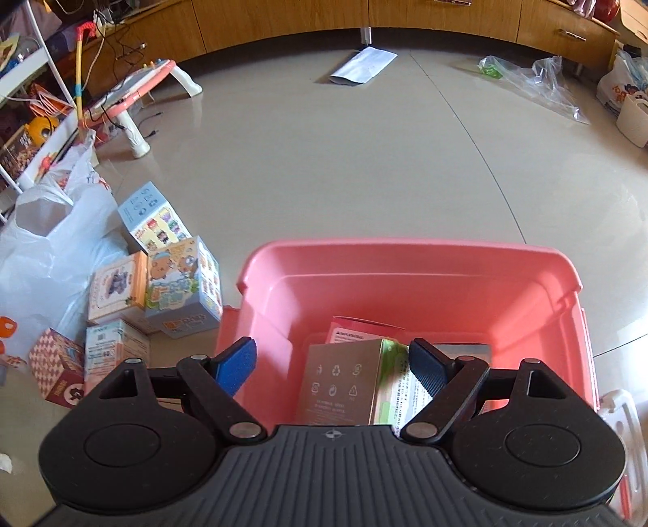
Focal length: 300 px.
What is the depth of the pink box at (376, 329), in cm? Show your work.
Real size ≈ 6.9 cm
Opposite edges: (329, 329), (404, 330)
Size in pixels = √((404 − 329)² + (330 − 329)²) = 75 px
Distance = focal length × real size ÷ size in pixels = 300 × 6.9 ÷ 75 = 27.6 cm
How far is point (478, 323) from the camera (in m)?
0.292
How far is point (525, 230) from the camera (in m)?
0.397
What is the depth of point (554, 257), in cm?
19.7
